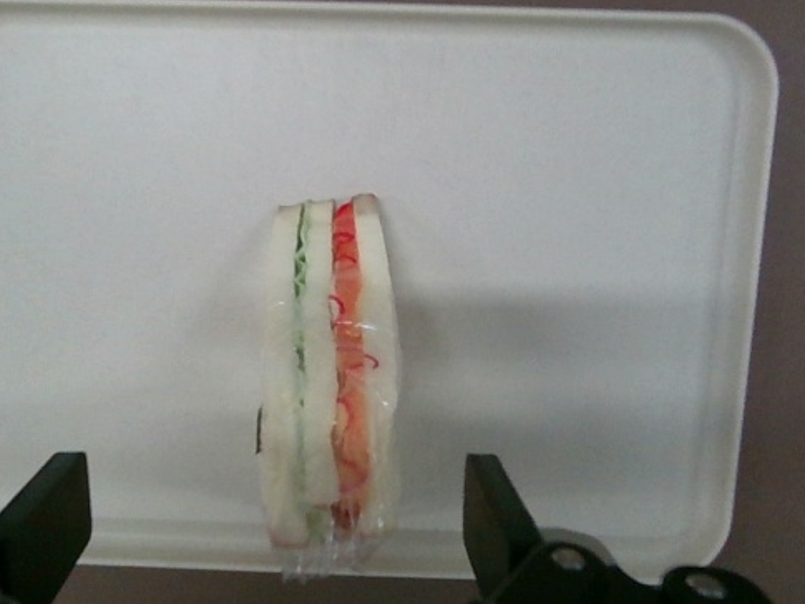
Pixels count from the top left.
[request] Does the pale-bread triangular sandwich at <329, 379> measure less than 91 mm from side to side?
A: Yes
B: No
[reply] A
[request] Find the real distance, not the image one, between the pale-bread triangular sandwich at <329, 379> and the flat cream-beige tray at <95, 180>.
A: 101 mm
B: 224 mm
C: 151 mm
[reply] C
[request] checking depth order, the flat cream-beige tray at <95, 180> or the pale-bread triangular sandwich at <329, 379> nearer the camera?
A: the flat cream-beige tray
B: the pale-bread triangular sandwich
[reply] B
